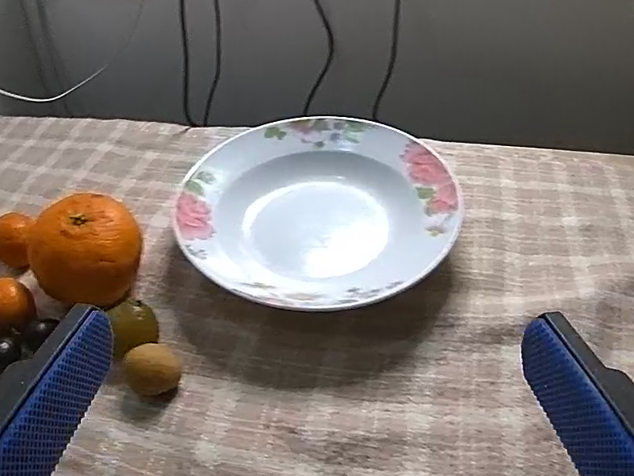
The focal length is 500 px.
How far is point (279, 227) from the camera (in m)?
0.321
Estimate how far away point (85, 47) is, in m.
0.595
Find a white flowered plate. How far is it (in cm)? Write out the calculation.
Position in the image: (308, 213)
Endpoints: (175, 213), (462, 213)
Size in the image = 462 - 175 = 287 px
Physical size: about 17.5 cm
Depth = focal length * physical size / size in the image = 500 * 17.5 / 287 = 30.5 cm
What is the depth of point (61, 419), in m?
0.078
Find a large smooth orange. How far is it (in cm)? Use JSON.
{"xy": [84, 246], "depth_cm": 25.3}
